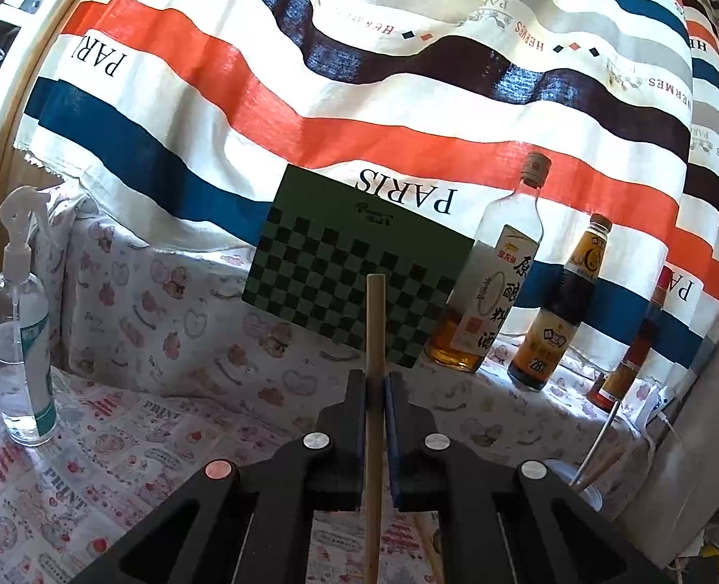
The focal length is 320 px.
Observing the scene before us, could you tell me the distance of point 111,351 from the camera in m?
0.325

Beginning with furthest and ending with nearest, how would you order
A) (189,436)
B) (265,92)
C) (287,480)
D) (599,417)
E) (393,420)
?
(599,417), (265,92), (189,436), (393,420), (287,480)

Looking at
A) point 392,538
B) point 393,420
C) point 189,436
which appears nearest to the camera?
point 393,420

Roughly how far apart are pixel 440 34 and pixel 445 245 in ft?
0.975

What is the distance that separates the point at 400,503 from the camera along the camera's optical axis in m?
0.064

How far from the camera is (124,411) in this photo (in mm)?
262

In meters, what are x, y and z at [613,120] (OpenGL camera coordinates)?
(0.341, 0.237, -0.276)

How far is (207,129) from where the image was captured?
0.269 metres

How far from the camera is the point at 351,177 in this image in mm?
373

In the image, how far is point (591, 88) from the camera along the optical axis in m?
0.260

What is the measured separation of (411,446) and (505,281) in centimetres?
26.8

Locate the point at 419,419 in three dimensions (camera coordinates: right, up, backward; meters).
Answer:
(0.018, -0.039, -0.089)

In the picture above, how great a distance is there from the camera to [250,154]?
1.027 ft

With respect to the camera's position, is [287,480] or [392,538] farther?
[392,538]

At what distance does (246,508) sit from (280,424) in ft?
0.965

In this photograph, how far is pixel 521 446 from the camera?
1.064 ft

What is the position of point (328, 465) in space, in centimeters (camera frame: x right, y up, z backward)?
(-0.8, -4.3, -7.1)

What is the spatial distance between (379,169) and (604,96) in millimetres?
337

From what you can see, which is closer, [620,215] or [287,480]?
[287,480]

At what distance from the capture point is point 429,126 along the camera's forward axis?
1.039ft

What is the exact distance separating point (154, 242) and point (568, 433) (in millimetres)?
564

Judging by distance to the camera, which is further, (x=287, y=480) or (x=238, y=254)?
(x=238, y=254)

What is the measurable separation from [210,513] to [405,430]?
5.7 cm
